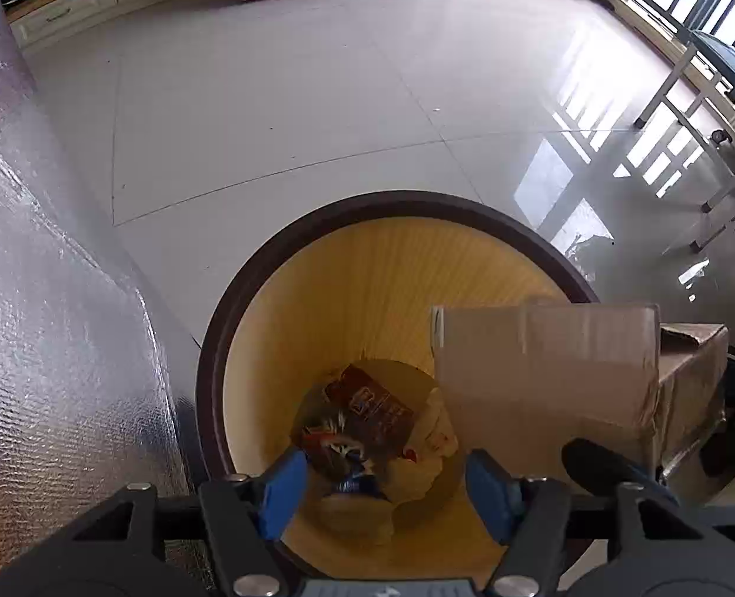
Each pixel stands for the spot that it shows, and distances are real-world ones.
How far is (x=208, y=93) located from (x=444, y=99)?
2.072 feet

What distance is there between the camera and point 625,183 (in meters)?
1.052

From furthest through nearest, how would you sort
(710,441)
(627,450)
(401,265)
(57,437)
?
(710,441), (401,265), (57,437), (627,450)

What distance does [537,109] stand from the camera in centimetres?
114.1

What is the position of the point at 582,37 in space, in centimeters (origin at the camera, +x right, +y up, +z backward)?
(87.8, 114.3, -146.0)

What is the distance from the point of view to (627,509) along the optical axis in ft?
0.237

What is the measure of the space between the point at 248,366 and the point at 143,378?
0.434 ft

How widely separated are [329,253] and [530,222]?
77.9 centimetres

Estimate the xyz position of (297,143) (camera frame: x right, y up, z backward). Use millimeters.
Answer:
(-164, 364, -976)

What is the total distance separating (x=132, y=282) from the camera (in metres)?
0.373

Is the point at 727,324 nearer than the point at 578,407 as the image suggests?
No

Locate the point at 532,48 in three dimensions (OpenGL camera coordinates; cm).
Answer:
(57.2, 92.5, -132.3)

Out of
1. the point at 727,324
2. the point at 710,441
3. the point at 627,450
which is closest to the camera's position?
the point at 627,450

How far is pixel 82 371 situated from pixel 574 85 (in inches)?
60.81

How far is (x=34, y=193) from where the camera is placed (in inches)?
8.61

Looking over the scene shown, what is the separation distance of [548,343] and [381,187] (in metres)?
0.821

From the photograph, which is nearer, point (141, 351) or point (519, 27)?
point (141, 351)

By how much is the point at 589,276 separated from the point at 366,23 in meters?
1.071

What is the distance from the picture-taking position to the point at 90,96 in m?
1.043

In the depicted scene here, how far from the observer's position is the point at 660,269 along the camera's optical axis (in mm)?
932

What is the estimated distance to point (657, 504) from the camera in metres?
0.073

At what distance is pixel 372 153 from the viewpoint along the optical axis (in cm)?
97.9

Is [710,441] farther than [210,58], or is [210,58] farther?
[210,58]
